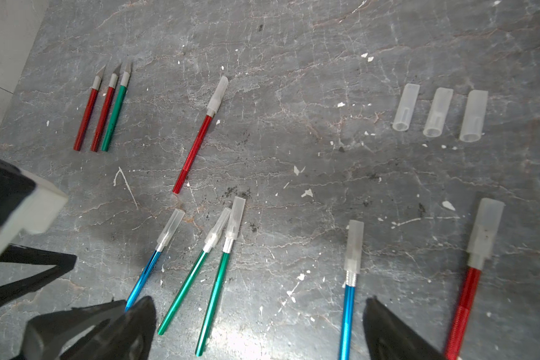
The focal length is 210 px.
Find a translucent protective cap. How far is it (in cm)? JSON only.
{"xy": [490, 211], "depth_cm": 15.4}
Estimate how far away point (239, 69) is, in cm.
25.7
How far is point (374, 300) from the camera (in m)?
0.089
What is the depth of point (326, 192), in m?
0.199
